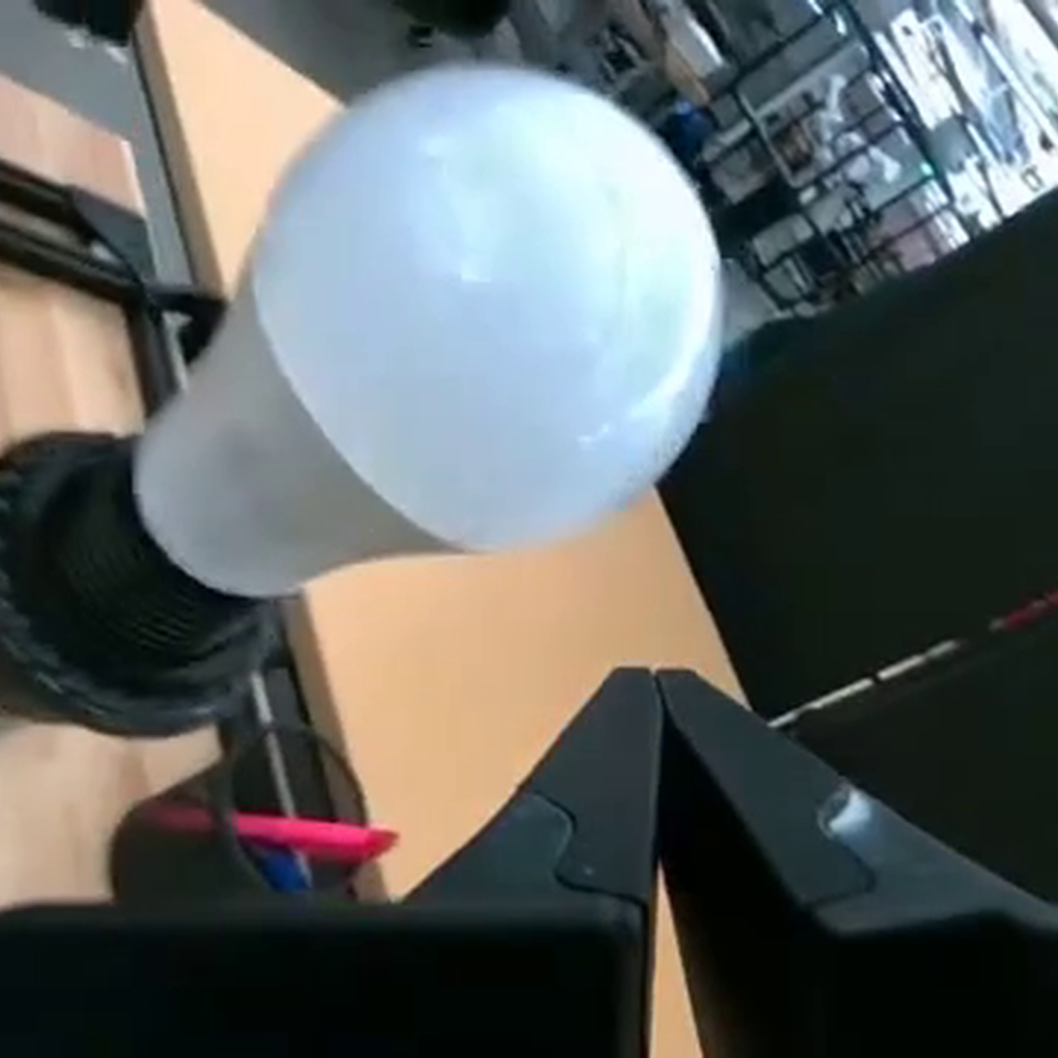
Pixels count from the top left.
In the real world, how wide is the bulb?

about 2.2 inches

What's the distance from my viewpoint to the bulb?

about 4.3 inches

